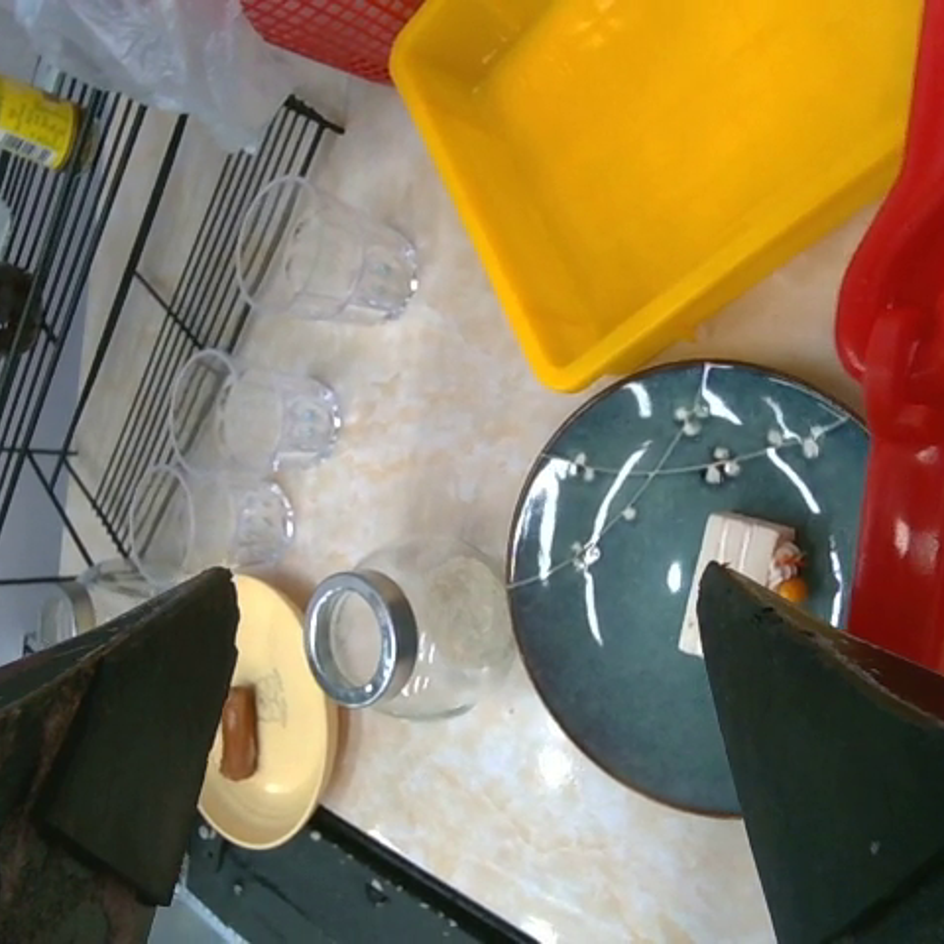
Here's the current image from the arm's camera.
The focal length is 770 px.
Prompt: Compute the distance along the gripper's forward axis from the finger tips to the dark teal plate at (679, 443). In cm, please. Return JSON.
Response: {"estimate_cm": 17.9}

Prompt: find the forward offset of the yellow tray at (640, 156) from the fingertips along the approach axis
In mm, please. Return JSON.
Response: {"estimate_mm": 318}

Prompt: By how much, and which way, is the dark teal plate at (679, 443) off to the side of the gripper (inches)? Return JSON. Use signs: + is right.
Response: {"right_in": 3.9}

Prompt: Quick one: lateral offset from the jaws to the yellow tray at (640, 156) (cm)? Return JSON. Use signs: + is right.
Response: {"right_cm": 8.6}

